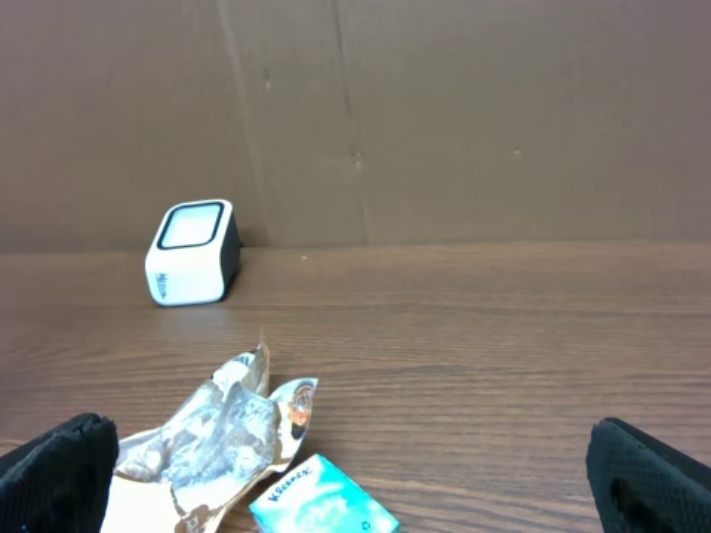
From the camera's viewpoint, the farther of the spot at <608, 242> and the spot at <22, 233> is the spot at <22, 233>.
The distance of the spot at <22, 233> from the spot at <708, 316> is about 98 cm.
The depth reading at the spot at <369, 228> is 65 cm.
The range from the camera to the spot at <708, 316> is 41 cm.
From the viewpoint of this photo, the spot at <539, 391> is 36 cm away.
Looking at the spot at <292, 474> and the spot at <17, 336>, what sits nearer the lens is the spot at <292, 474>.
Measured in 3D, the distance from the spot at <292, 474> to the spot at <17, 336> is 44 cm.
